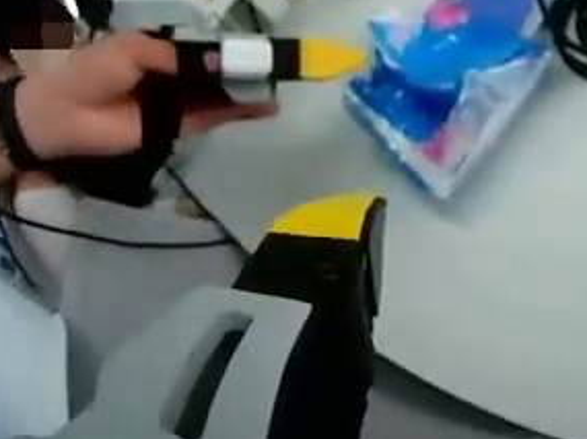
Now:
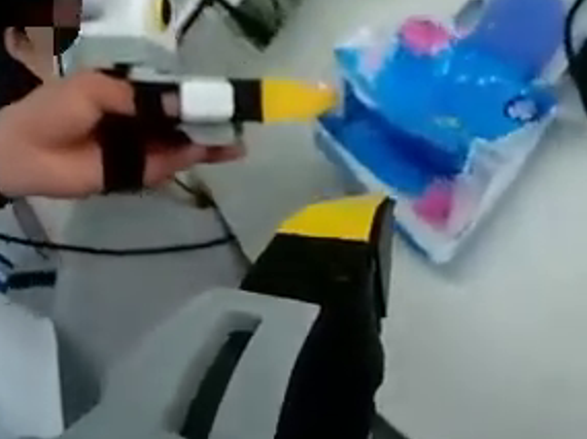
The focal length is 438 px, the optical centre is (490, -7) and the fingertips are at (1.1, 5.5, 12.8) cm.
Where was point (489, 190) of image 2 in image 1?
[487, 126]
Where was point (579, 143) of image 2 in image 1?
[565, 88]
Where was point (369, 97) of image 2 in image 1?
[395, 62]
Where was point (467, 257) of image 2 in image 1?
[467, 195]
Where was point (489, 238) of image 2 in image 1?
[488, 179]
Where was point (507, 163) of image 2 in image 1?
[504, 103]
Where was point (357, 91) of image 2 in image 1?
[385, 58]
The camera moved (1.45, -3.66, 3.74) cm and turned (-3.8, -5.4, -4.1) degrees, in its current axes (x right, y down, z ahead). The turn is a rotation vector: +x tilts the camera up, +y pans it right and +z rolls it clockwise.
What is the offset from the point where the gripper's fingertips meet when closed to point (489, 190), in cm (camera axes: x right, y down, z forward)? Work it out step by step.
Same point in image 1: (487, 126)
Lens distortion: too large to triangulate
Estimated depth ≈ 18.8 cm
Right of the camera ≈ -0.1 cm
Down from the camera ≈ 9.1 cm
Offset = (right, down, depth) - fingertips = (-0.1, 9.1, 18.8) - (1.1, 5.5, 12.8) = (-1.2, 3.6, 6.0) cm
If I closed now, would that point be between the fingertips? no
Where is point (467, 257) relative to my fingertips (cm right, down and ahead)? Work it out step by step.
Same point in image 1: (467, 195)
Lens distortion: too large to triangulate
Estimated depth ≈ 19.4 cm
Right of the camera ≈ -1.2 cm
Down from the camera ≈ 13.5 cm
Offset = (right, down, depth) - fingertips = (-1.2, 13.5, 19.4) - (1.1, 5.5, 12.8) = (-2.3, 8.0, 6.6) cm
If I closed now, would that point be between the fingertips? no
